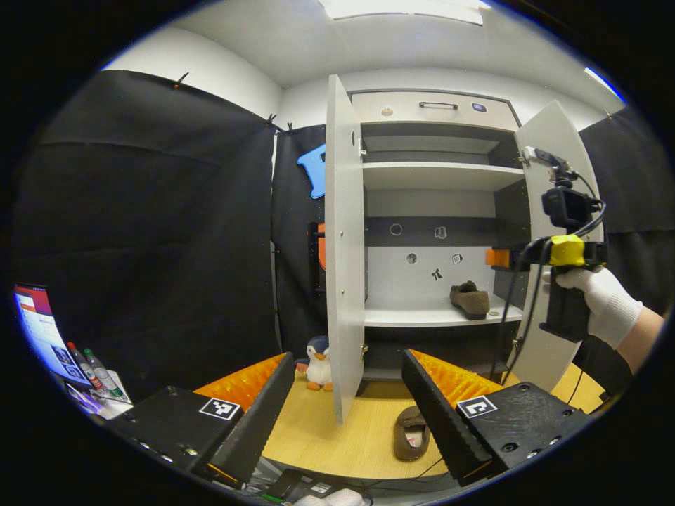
I'd like the distance from the camera to the white shoe cabinet located at [436, 211].
Answer: 0.746m
I'd like the distance from the camera to pixel [321, 362].
Answer: 0.631m
I'd like the distance from the camera to pixel [285, 216].
Answer: 1.176m
I'd like the distance from the camera to pixel [363, 376].
Answer: 0.507m
I'd like the distance from the camera to pixel [226, 355].
Answer: 0.812m
I'd like the distance from the camera to pixel [300, 169].
Answer: 1.170m
Distance of pixel [425, 387] from the lens?
Answer: 0.095m
What is the depth value of pixel [377, 250]?
Answer: 0.803m
